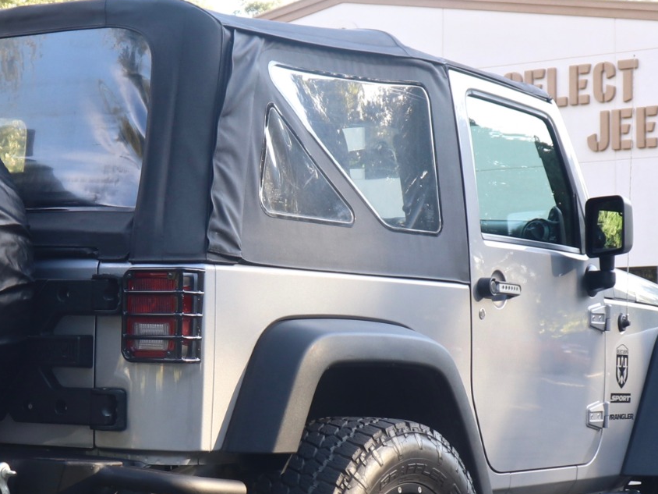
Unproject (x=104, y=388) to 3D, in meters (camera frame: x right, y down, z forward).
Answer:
(-0.62, 0.39, 4.18)

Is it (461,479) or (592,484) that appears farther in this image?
(592,484)

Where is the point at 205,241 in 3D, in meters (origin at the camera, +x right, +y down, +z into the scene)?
(-0.34, -0.01, 4.23)

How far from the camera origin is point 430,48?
2988 cm

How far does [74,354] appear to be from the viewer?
4.21 meters

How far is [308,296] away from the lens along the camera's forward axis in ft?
14.7

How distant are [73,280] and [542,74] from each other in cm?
2464

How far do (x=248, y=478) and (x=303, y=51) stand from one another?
133 centimetres

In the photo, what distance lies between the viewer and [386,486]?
14.5ft

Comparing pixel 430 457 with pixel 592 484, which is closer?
pixel 430 457

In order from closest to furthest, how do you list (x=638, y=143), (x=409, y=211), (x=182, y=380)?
(x=182, y=380)
(x=409, y=211)
(x=638, y=143)

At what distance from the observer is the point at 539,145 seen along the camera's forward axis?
587cm

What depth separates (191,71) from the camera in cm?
438

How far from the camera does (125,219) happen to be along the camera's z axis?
432 cm

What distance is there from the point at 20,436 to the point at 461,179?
1.79 m

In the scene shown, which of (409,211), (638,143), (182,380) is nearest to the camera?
(182,380)

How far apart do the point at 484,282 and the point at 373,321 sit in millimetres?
635

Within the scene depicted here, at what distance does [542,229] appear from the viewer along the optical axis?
5.66 m

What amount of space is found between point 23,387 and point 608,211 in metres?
2.49

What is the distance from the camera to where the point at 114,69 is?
4.53 metres

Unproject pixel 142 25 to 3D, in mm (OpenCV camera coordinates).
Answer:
(-547, -651, 4471)

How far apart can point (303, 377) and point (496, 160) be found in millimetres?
1599
